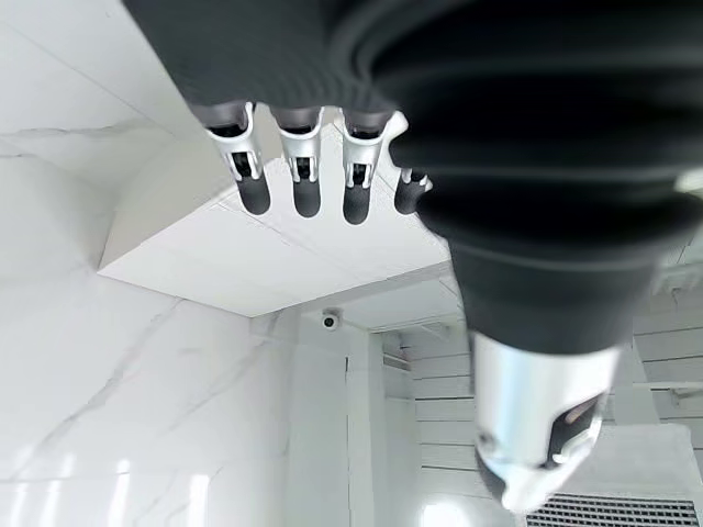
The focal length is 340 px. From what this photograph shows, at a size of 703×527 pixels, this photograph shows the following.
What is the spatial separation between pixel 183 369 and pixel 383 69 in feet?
3.761

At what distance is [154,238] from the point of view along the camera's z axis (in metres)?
0.767

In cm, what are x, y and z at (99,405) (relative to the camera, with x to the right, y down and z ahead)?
(-64.4, 30.9, 86.5)

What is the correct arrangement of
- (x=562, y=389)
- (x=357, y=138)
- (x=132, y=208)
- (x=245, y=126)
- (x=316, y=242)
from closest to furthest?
1. (x=562, y=389)
2. (x=245, y=126)
3. (x=357, y=138)
4. (x=316, y=242)
5. (x=132, y=208)

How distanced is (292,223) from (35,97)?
0.639 m

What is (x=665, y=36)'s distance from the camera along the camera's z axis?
4.5 cm

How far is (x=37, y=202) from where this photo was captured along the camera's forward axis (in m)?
0.852

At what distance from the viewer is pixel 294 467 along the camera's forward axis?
126.9cm

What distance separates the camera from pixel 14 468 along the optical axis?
72.9 centimetres

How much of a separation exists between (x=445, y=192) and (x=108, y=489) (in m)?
1.134

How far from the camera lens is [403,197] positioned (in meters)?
0.166

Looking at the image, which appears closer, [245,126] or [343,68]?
[343,68]

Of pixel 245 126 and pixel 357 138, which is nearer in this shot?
pixel 245 126

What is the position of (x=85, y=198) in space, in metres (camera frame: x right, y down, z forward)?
(-0.730, -0.232, 0.929)

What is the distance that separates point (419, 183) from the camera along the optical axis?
15.6cm

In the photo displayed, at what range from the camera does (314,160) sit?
150 mm

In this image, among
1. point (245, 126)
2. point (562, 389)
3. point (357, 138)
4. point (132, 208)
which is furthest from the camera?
point (132, 208)

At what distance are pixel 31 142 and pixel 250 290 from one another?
2.079 feet

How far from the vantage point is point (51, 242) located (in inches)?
33.70

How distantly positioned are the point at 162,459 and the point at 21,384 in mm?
385

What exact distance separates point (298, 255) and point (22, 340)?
2.149 ft

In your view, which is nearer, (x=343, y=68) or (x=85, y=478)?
(x=343, y=68)

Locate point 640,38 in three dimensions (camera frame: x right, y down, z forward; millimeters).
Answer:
(39, -33, 45)
